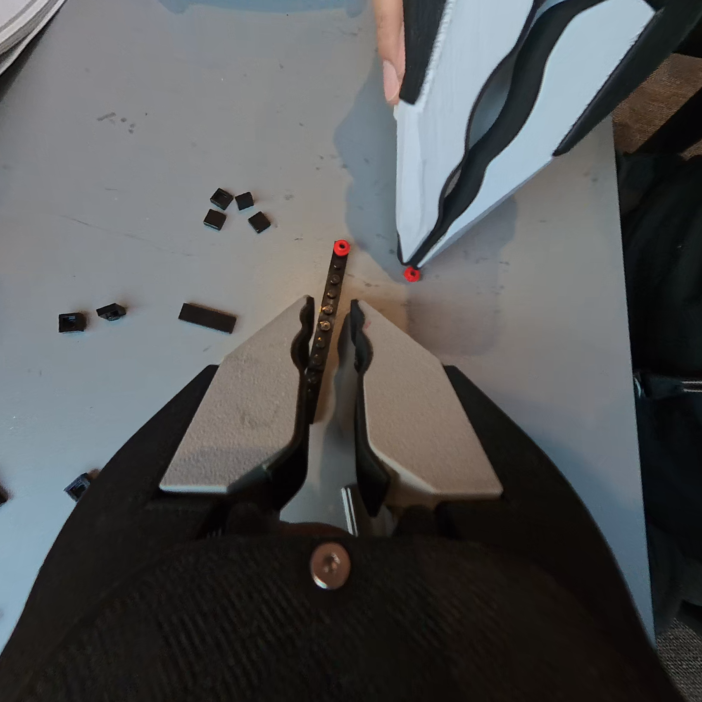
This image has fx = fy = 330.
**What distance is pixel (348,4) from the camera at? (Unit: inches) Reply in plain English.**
In this image, the depth of pixel (348,4) is roughly 7.3 in.

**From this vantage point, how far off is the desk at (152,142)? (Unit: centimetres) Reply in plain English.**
The camera is separated from the desk at (152,142) by 15.4 cm.

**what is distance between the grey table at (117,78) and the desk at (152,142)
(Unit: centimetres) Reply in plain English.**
The real-world distance between the grey table at (117,78) and the desk at (152,142) is approximately 4.0 cm.

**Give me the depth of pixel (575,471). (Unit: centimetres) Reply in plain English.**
The distance from the camera to pixel (575,471) is 17.1 cm.

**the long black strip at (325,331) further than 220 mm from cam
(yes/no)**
no

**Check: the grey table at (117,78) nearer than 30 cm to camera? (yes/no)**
yes

